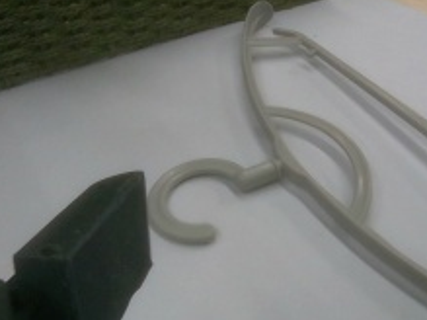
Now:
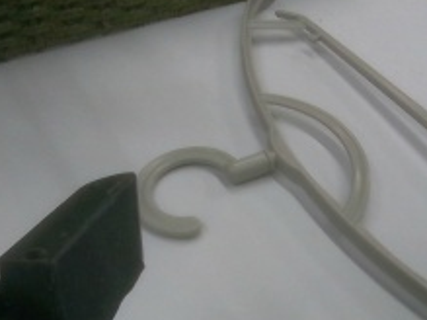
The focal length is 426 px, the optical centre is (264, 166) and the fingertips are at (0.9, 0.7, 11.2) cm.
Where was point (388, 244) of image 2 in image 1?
[394, 242]
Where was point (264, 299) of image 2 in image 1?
[277, 297]
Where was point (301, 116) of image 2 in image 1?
[303, 126]
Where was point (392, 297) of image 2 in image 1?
[400, 291]
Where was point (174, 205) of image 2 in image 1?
[188, 213]
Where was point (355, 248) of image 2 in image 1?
[363, 247]
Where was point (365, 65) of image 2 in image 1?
[361, 76]
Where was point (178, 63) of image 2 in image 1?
[183, 81]
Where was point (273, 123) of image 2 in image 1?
[278, 134]
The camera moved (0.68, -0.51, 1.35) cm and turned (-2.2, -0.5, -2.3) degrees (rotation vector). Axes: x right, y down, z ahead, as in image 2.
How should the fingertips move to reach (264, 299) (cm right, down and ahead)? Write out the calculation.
Match in image 1: (277, 297)
Lens distortion: small
With the camera's turn undone = (277, 297) rotated by (2.2, 0.5, 2.3) degrees = (276, 280)
Disparity in y = 280 - 299 = -19 px
Pixels from centre = 280 - 166 = 114 px
Depth = (focal length * move down - pixels from centre * move ahead) / disparity = (426 * (-0.51) - 114 * 1.35) / (-19) = (-217.26 - 153.9) / (-19) = -371.16 / (-19) = 19.5 cm
Right of the camera = (x - centre x) * depth / focal length = (264 - 264) * 19.5 / 426 = 0.0 cm
Down from the camera = (y - centre y) * depth / focal length = (299 - 166) * 19.5 / 426 = 6.1 cm
Offset = (right, down, depth) - fingertips = (0.0, 6.1, 19.5) - (0.9, 0.7, 11.2) = (-0.9, 5.4, 8.3) cm
Is that point where the fingertips would close? no
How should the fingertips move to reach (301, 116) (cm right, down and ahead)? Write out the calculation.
Match in image 1: (303, 126)
Lens distortion: small
With the camera's turn undone = (303, 126) rotated by (2.2, 0.5, 2.3) degrees = (309, 111)
Disparity in x = 309 - 301 = 8 px, too small to triangulate
Depth by eye ~ 29.4 cm
Right of the camera = (x - centre x) * depth / focal length = (301 - 264) * 29.4 / 426 = 2.6 cm
Down from the camera = (y - centre y) * depth / focal length = (116 - 166) * 29.4 / 426 = -3.5 cm
Offset = (right, down, depth) - fingertips = (2.6, -3.5, 29.4) - (0.9, 0.7, 11.2) = (1.7, -4.2, 18.2) cm
Is that point where the fingertips would close? no
